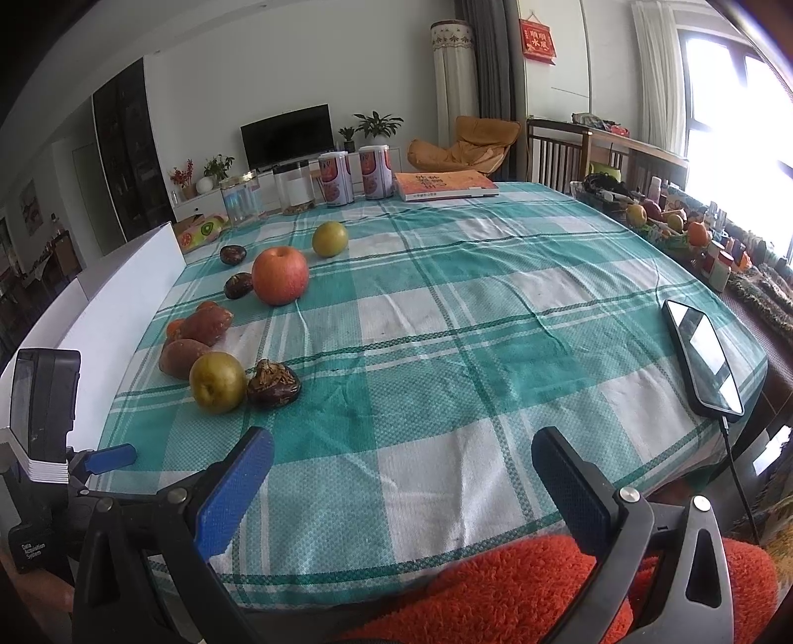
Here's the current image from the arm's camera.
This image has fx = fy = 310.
The breadth of the small yellow-green fruit @ (329,239) is about 4.9 cm.
Between the small yellow-green fruit @ (329,239) and the teal-and-white checked tablecloth @ (446,347), the more distant from the lens is the small yellow-green fruit.
Going straight from the teal-and-white checked tablecloth @ (446,347) to the small yellow-green fruit @ (329,239) covers 23.1 cm.
